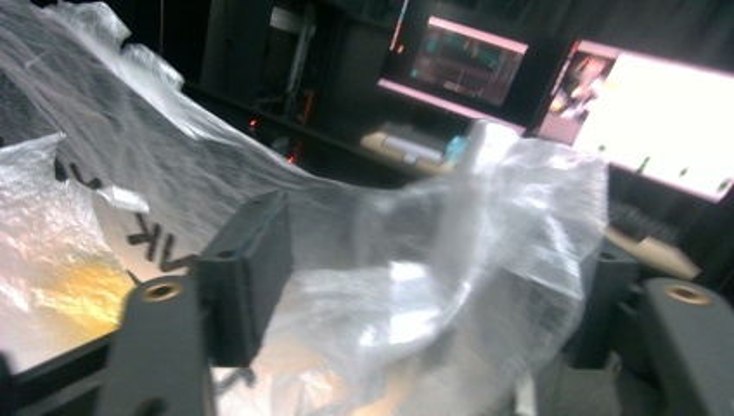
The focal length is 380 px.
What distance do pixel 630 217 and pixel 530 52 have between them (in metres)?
0.65

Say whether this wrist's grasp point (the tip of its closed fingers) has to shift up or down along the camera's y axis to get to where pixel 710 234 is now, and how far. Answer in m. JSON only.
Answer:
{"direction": "down", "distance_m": 0.105}

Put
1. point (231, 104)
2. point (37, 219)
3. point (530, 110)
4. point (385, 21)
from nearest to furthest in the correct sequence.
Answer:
point (37, 219) < point (231, 104) < point (530, 110) < point (385, 21)

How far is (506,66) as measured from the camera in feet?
4.47

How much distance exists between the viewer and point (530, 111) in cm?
137.1

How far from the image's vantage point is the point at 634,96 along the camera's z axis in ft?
3.94

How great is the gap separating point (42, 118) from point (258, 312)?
0.17 meters

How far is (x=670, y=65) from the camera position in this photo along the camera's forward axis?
1.15 meters

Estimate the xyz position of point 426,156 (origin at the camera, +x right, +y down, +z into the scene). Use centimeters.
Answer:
(19.4, -16.3, 121.3)

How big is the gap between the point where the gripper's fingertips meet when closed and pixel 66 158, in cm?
16.7

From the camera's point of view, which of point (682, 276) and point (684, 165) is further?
point (684, 165)

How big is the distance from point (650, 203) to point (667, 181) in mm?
492

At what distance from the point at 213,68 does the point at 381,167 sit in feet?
2.57

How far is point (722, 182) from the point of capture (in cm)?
111.7

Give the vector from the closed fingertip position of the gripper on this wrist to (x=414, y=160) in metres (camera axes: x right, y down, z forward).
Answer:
(0.137, -0.149, 1.026)

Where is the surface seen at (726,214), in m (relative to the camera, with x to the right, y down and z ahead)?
(1.090, 0.019, 1.133)

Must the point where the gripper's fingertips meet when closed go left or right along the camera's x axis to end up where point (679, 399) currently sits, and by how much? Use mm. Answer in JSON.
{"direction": "right", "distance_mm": 34}

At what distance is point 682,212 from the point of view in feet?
5.14

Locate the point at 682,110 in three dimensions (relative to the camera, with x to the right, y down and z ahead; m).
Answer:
(0.968, -0.298, 1.142)

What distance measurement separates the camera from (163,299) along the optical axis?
6.4cm

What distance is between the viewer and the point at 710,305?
0.202ft

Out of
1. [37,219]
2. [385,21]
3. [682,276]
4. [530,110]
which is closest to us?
[37,219]

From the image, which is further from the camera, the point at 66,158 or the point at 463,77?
the point at 463,77

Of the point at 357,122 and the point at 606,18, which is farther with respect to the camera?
the point at 357,122

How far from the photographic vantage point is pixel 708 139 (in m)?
1.12

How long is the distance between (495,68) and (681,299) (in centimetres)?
147.4

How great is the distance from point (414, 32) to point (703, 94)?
36.95 inches
